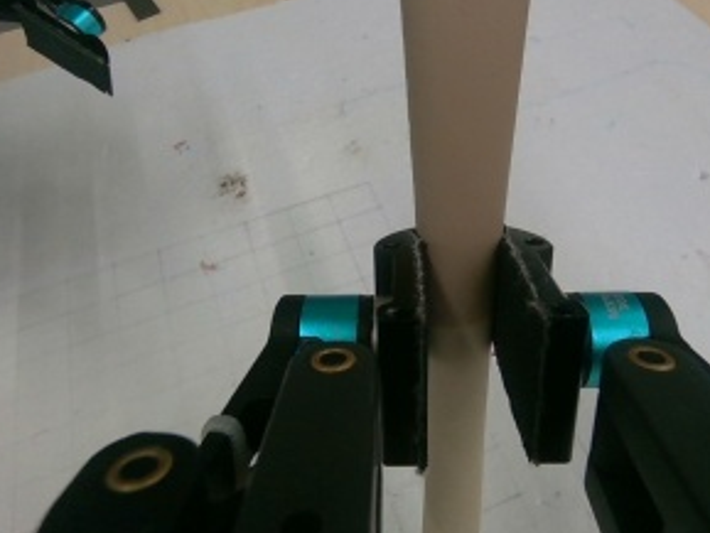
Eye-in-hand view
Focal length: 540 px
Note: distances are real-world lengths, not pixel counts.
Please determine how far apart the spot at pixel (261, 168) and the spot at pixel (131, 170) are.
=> About 8.1 cm
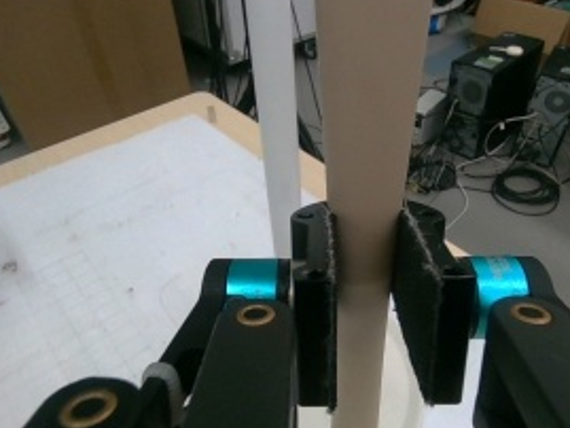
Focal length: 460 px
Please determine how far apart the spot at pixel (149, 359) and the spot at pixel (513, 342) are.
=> About 41.6 cm
